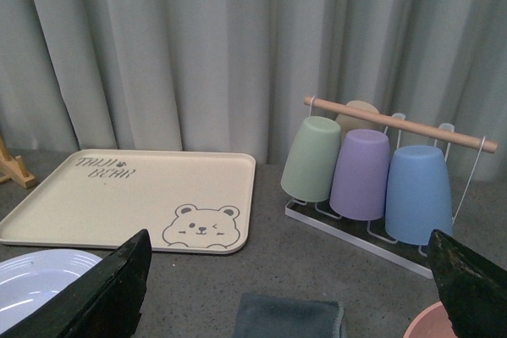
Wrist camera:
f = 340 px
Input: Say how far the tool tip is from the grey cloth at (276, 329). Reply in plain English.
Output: 30.9cm from the fingertips.
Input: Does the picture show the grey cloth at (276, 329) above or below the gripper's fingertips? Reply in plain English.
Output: The grey cloth at (276, 329) appears below the gripper's fingertips in the picture.
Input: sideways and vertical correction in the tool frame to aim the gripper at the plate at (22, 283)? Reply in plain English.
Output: It's 29.2cm to the left and 26.1cm down in the gripper's frame.
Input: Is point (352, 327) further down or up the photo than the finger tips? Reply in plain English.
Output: In the photo, point (352, 327) appears further down.
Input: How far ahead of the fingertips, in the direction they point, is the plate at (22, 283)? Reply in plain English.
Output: I'd say 20.1cm.
